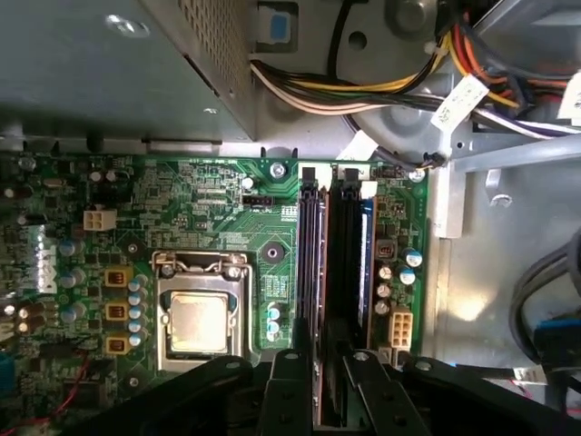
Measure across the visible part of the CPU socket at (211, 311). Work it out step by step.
Real span ≈ 4.8 cm
Edges: (156, 311), (247, 311)
Apparent span = 247 - 156 = 91 px
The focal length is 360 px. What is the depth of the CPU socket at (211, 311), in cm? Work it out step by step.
Depth = focal length * real span / apparent span = 360 * 4.8 / 91 = 19.0 cm
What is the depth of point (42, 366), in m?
0.198
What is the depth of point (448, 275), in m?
0.207
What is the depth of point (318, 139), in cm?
19.4
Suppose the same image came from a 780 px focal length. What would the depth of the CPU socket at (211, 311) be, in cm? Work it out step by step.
Depth = focal length * real span / apparent span = 780 * 4.8 / 91 = 41.1 cm
